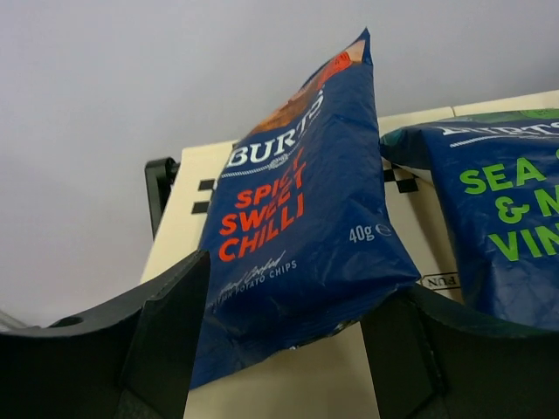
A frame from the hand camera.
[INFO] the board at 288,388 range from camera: 0.155 meters
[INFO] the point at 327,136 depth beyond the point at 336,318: 0.036 meters
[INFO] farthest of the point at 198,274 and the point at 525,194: The point at 525,194
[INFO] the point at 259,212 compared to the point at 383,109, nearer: The point at 259,212
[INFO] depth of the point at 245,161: 0.195 meters
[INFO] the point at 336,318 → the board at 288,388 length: 0.072 meters
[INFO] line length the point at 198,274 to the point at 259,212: 0.042 meters
